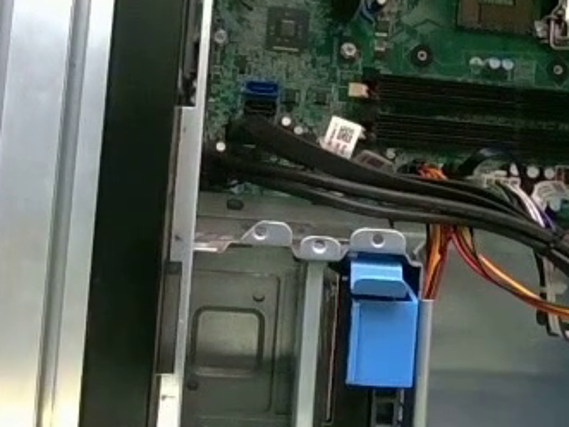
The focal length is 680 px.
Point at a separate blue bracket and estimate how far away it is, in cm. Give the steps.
Position in the image: (382, 300)
Opposite edges: (382, 386), (384, 260)
Size in pixels = sqrt((384 - 382)^2 + (386 - 260)^2) = 126 px
True size: about 3.9 cm
Depth = focal length * true size / size in pixels = 680 * 3.9 / 126 = 21.0 cm
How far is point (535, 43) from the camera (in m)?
0.366
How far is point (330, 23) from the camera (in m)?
0.355
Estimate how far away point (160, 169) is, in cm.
18.9
